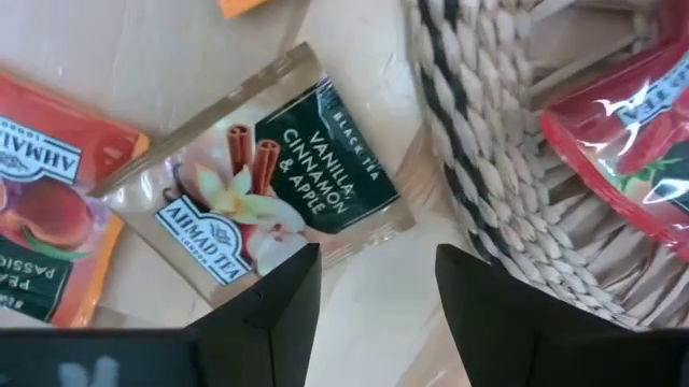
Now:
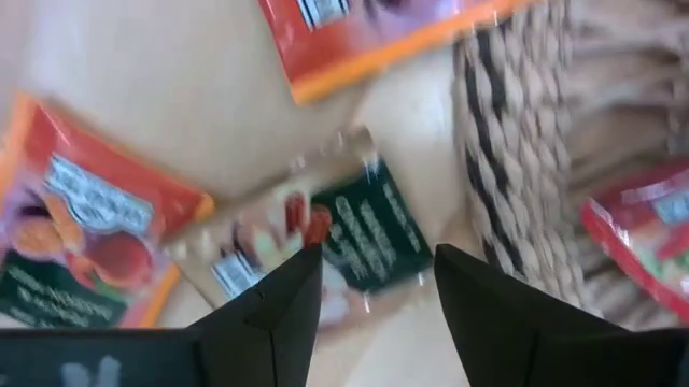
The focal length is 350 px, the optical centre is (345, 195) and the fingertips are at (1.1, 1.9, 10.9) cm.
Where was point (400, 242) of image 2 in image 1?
[356, 172]
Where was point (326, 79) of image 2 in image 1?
out of view
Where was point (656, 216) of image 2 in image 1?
[619, 126]
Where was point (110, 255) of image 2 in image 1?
[40, 208]
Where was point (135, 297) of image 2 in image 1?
[78, 253]
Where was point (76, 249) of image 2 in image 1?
[2, 204]
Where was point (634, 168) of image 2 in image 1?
[598, 74]
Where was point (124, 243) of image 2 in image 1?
[54, 193]
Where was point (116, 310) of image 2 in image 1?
[59, 268]
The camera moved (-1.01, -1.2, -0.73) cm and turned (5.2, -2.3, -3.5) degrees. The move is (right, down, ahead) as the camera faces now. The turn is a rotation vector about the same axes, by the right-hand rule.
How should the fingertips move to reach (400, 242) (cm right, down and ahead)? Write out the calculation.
Match in image 1: (356, 172)
Lens distortion: small
Without the rotation = (356, 172) rotated by (-5.2, 2.3, 3.5) degrees = (370, 205)
Parallax in y = 205 - 242 = -37 px
Pixels from centre = 205 - 195 = 10 px
Depth = (focal length * move down - pixels from centre * move ahead) / parallax = (350 * (-1.2) - 10 * (-0.73)) / (-37) = (-420 - (-7.3)) / (-37) = -412.7 / (-37) = 11.2 cm
Right of the camera = (x - centre x) * depth / focal length = (400 - 345) * 11.2 / 350 = 1.8 cm
Down from the camera = (y - centre y) * depth / focal length = (242 - 195) * 11.2 / 350 = 1.5 cm
From the fingertips = (right, down, depth) - fingertips = (1.8, 1.5, 11.2) - (1.1, 1.9, 10.9) = (0.7, -0.4, 0.3) cm
Is that point where the fingertips would close? yes
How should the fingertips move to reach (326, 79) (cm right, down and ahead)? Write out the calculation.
Match in image 1: out of view, so can't triangulate
Depth by eye ≈ 9.5 cm
Right of the camera = (x - centre x) * depth / focal length = (326 - 345) * 9.5 / 350 = -0.5 cm
Down from the camera = (y - centre y) * depth / focal length = (79 - 195) * 9.5 / 350 = -3.1 cm
From the fingertips = (right, down, depth) - fingertips = (-0.5, -3.1, 9.5) - (1.1, 1.9, 10.9) = (-1.6, -5.0, -1.4) cm
Is that point where the fingertips would close? no
